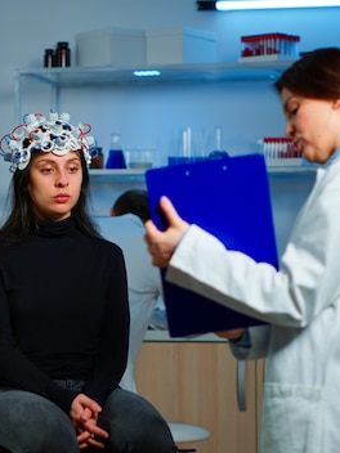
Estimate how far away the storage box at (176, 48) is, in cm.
469.9
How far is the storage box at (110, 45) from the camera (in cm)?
473.4
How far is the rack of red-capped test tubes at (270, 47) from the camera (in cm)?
468.0
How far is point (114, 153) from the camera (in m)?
4.746
